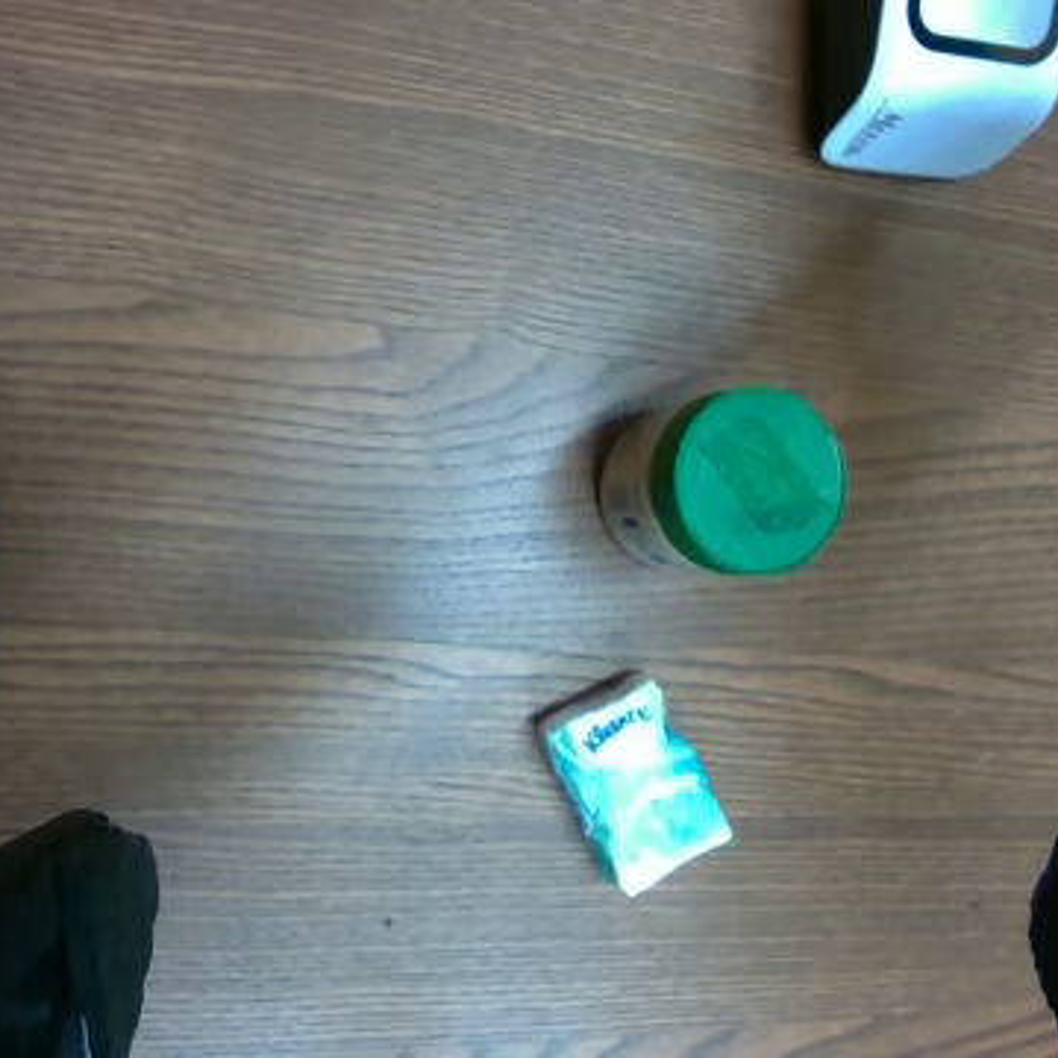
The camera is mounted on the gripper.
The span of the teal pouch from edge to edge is 5cm.
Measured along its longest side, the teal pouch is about 8cm.
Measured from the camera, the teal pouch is 37cm away.
